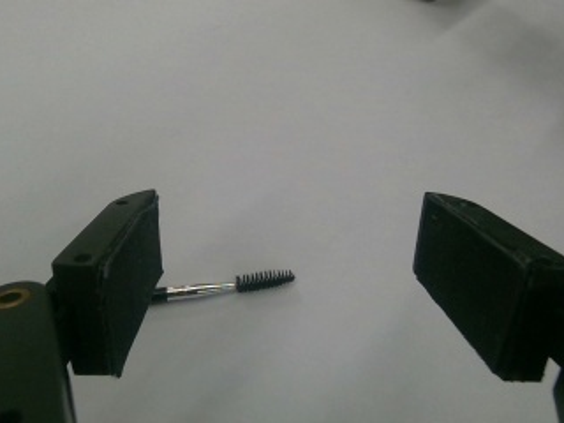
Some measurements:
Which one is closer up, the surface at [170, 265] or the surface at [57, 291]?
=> the surface at [57, 291]
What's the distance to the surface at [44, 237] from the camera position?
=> 16.5 cm
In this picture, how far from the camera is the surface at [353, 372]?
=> 16.7 cm
